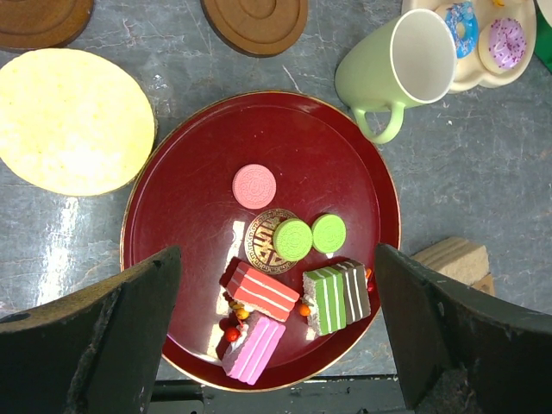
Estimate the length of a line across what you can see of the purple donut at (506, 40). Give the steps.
Physical span ≈ 6.4 cm
Edge pixels: (508, 18), (508, 69)
Span in pixels = 69 - 18 = 51 px
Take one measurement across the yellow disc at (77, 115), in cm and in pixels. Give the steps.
Physical span ≈ 10.4 cm
Edge pixels: (77, 50), (77, 195)
Span in pixels = 195 - 50 = 145 px
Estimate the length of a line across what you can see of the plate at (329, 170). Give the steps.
Physical span ≈ 29.8 cm
Edge pixels: (203, 110), (325, 367)
Span in pixels = sqrt((325 - 203)^2 + (367 - 110)^2) = 284 px
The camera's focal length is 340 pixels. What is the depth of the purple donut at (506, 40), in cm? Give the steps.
Depth = focal length * physical span / span in pixels = 340 * 6.4 / 51 = 42.7 cm
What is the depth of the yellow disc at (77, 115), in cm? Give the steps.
Depth = focal length * physical span / span in pixels = 340 * 10.4 / 145 = 24.4 cm
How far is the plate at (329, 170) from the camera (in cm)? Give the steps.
Depth = focal length * physical span / span in pixels = 340 * 29.8 / 284 = 35.7 cm
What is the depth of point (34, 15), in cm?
25.4
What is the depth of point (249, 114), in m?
0.335
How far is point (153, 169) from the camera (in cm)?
29.4
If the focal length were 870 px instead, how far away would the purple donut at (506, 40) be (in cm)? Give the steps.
Depth = focal length * physical span / span in pixels = 870 * 6.4 / 51 = 109.2 cm
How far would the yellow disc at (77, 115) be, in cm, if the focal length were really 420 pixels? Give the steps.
Depth = focal length * physical span / span in pixels = 420 * 10.4 / 145 = 30.1 cm
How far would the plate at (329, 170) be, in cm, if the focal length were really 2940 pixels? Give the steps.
Depth = focal length * physical span / span in pixels = 2940 * 29.8 / 284 = 308.5 cm
